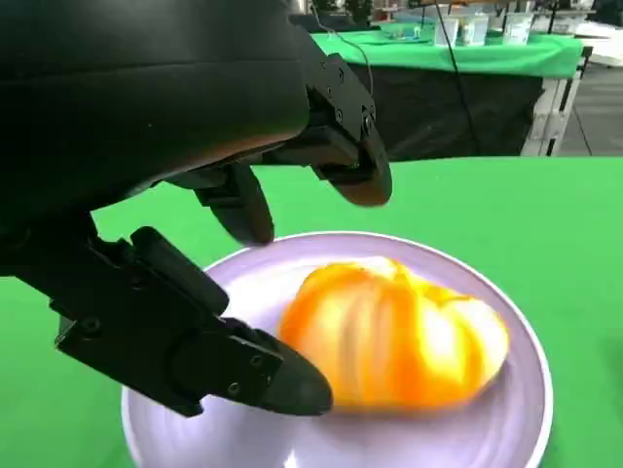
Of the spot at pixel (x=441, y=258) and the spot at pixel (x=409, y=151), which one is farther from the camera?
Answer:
spot at pixel (x=409, y=151)
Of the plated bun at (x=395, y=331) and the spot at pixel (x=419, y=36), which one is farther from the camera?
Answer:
spot at pixel (x=419, y=36)
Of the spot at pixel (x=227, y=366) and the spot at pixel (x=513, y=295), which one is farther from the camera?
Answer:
spot at pixel (x=513, y=295)
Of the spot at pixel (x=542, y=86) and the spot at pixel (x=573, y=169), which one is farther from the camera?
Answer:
spot at pixel (x=542, y=86)
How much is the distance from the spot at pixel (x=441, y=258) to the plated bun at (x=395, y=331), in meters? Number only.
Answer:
0.100
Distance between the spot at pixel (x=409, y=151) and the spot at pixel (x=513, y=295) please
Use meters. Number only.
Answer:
0.701
